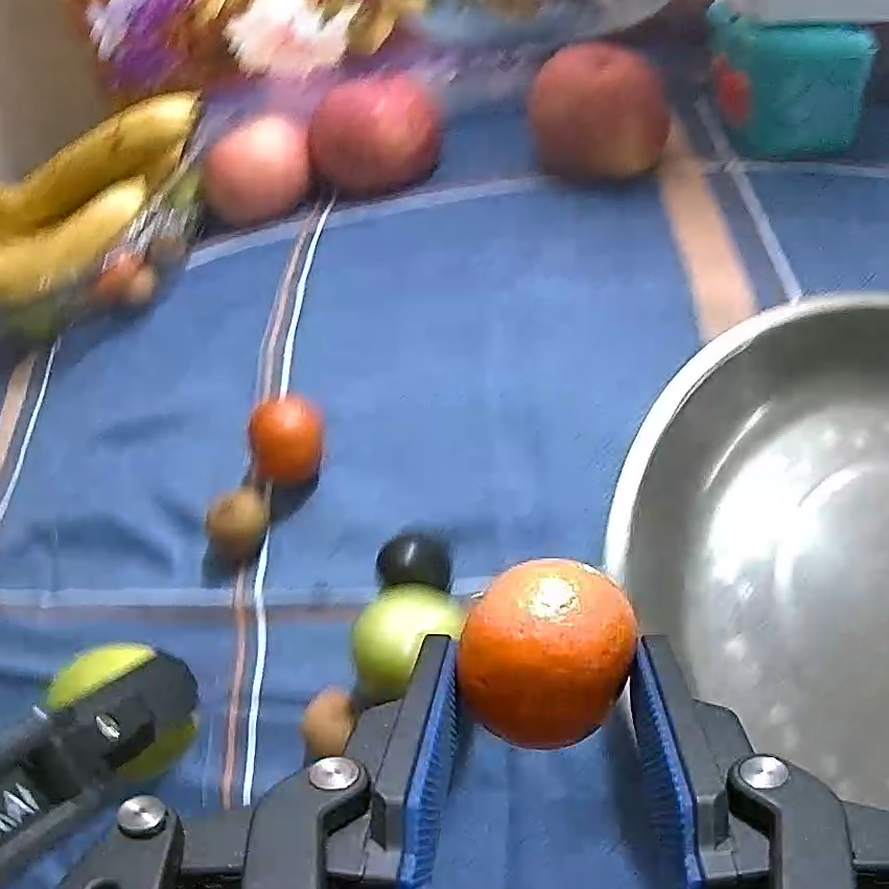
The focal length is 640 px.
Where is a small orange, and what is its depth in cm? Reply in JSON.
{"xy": [544, 655], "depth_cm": 10.4}
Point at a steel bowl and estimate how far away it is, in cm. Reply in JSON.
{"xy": [887, 537], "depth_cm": 21.7}
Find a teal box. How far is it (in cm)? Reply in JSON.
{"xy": [789, 89], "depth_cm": 27.4}
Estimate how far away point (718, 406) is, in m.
0.226
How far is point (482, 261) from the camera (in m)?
0.299
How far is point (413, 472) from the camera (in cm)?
25.2
